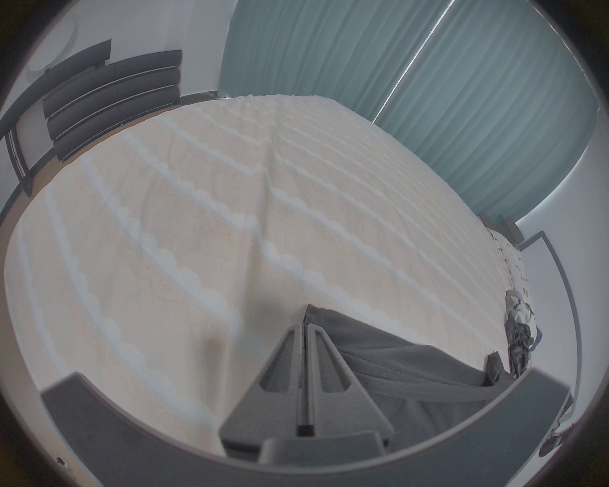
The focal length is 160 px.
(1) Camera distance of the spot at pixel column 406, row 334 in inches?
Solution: 6.4
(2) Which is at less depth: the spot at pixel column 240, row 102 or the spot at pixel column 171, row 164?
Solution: spot at pixel column 171, row 164
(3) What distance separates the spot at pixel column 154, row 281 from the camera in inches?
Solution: 4.2
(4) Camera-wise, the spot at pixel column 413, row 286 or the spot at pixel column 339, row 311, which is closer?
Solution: spot at pixel column 339, row 311
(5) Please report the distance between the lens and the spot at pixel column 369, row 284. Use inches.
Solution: 7.1
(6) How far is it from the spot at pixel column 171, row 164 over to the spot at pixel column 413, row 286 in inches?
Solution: 15.0
